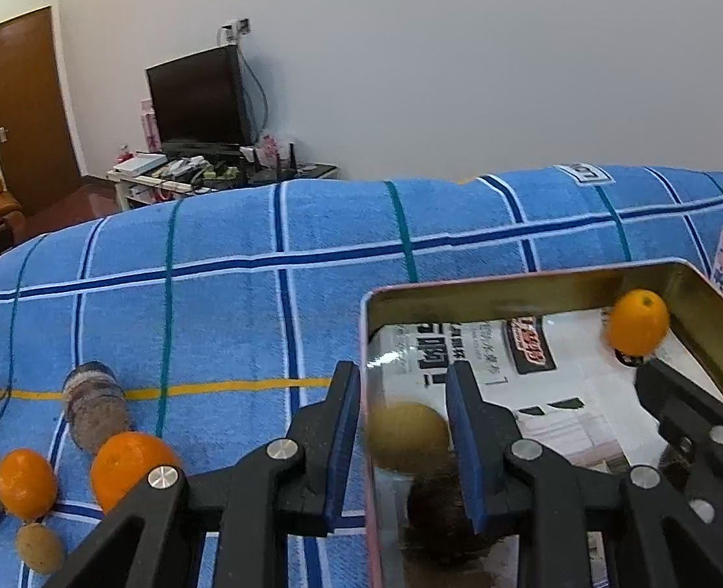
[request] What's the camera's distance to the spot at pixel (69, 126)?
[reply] Approximately 3029 mm.
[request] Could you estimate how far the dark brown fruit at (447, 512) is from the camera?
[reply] Approximately 120 mm.
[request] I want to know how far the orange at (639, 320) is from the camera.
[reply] Approximately 171 mm.
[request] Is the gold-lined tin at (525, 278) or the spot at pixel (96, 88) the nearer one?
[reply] The gold-lined tin at (525, 278).
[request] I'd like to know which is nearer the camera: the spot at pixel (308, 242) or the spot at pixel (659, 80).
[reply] The spot at pixel (308, 242).
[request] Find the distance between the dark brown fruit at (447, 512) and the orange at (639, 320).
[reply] Approximately 140 mm.
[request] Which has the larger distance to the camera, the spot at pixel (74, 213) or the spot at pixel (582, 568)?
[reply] The spot at pixel (74, 213).
